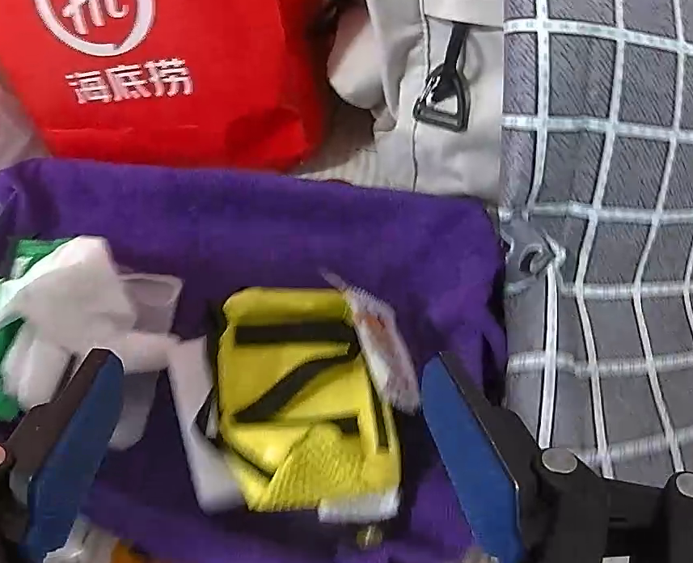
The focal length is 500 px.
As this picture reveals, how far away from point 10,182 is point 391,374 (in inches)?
12.27

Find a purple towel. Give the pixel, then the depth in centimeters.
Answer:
[264, 227], 30.6 centimeters

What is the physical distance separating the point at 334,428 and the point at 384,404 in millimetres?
27

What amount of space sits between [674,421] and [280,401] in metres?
0.193

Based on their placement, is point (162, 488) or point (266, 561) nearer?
point (266, 561)

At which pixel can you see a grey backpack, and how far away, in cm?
(423, 49), 26.7 cm

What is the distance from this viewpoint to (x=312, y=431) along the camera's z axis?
0.183 meters

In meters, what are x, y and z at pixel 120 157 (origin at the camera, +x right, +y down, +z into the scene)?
(-0.170, -0.093, 0.341)

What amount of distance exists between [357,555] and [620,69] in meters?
0.230

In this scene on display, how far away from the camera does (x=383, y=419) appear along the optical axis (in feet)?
0.656

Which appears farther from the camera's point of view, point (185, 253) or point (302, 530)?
point (185, 253)

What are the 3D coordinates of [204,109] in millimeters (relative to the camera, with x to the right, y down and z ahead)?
(-90, -111, 298)

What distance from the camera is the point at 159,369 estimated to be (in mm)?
242

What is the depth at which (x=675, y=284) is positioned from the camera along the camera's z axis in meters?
0.244

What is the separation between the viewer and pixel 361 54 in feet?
0.951

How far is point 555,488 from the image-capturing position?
72 mm

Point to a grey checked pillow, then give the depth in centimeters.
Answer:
(682, 164), 20.9 centimeters

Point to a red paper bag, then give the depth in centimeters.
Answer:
(142,2), 23.5 centimeters

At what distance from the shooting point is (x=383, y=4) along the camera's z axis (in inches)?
9.87

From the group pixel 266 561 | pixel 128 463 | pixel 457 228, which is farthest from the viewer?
pixel 457 228

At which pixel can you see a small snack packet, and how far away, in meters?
[379, 335], 0.227 meters

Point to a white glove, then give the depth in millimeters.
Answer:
(76, 301), 226 millimeters

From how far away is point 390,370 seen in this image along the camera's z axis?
0.698 ft
